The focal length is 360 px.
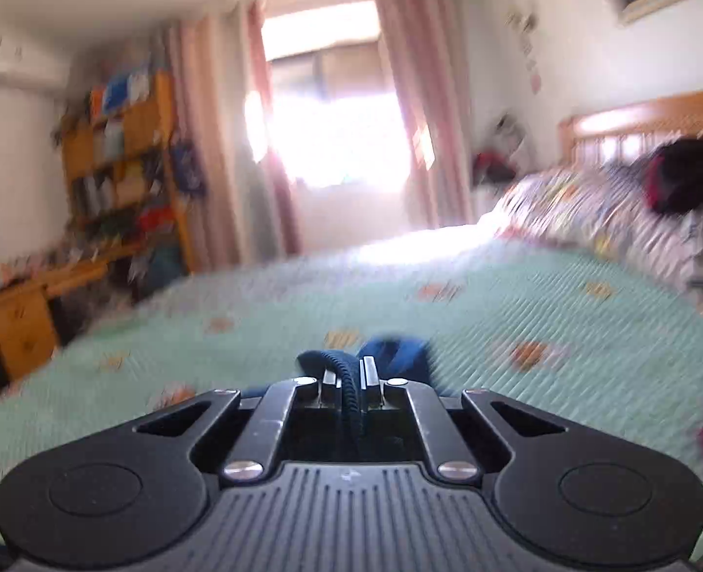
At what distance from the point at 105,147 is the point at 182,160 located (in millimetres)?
644

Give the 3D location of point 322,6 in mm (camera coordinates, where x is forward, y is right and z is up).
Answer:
(2171, -219, 2121)

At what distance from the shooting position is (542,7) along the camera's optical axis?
4.762 feet

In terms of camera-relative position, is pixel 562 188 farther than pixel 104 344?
Yes

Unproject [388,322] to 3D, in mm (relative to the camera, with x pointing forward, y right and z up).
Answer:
(764, 78, -77)

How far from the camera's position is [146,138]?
81.11 inches

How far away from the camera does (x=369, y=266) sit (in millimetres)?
1325

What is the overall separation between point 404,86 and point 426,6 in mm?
728

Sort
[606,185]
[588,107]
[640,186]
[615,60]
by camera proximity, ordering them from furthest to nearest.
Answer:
1. [588,107]
2. [615,60]
3. [606,185]
4. [640,186]

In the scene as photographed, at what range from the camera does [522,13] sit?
65.09 inches

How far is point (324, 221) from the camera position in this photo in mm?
2614

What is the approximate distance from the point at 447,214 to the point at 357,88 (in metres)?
1.424

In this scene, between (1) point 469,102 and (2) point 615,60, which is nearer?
(2) point 615,60

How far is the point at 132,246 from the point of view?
2.152 meters

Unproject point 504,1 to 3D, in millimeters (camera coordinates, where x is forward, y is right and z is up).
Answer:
(1774, 1063, 1954)

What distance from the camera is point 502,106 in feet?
7.633

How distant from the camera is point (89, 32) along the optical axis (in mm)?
1695

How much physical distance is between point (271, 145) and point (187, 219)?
0.786 meters

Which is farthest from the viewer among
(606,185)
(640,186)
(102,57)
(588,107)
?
(102,57)

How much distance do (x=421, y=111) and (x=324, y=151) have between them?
77.8 centimetres

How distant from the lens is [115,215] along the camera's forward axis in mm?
2196

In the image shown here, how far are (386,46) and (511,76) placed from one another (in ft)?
3.053

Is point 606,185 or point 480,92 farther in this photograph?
point 480,92
